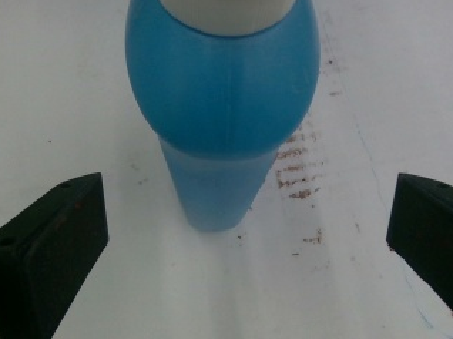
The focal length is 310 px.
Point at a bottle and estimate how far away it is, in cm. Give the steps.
Pixel: (222, 104)
Endpoints: (143, 113), (304, 113)
Span in pixels = 304 - 143 = 161 px
Actual span ≈ 4.0 cm
Depth = focal length * actual span / span in pixels = 310 * 4.0 / 161 = 7.7 cm
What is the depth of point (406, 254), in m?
0.088
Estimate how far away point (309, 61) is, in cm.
7.5
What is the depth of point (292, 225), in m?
0.226
